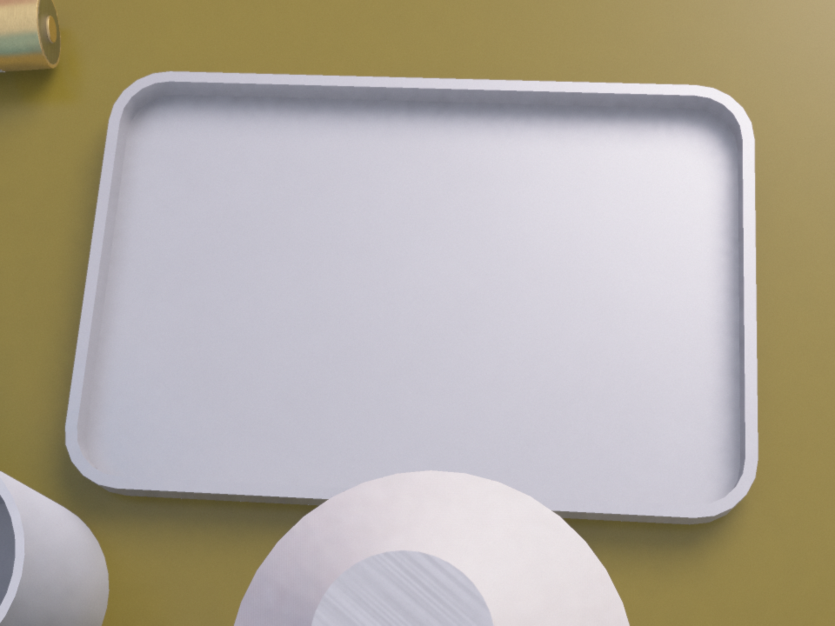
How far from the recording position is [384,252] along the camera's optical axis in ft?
1.878

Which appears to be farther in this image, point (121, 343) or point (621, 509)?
point (121, 343)

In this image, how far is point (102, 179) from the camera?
57.7 cm

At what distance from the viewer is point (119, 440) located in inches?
21.86

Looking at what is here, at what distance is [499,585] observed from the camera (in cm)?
25.8

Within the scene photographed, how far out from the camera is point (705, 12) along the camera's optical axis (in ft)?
1.968

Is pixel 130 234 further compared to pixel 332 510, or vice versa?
pixel 130 234

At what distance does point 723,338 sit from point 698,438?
42 mm

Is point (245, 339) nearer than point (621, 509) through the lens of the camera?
No

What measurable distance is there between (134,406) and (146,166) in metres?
0.105

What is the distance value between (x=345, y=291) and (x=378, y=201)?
0.137ft

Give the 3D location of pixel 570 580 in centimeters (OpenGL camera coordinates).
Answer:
(3.1, -5.4, -28.3)

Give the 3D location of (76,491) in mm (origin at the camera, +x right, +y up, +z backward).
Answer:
(-135, -71, -553)

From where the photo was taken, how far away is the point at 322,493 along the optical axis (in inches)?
20.89

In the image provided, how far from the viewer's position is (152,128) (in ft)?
1.958

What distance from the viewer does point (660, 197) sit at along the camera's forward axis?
22.51 inches
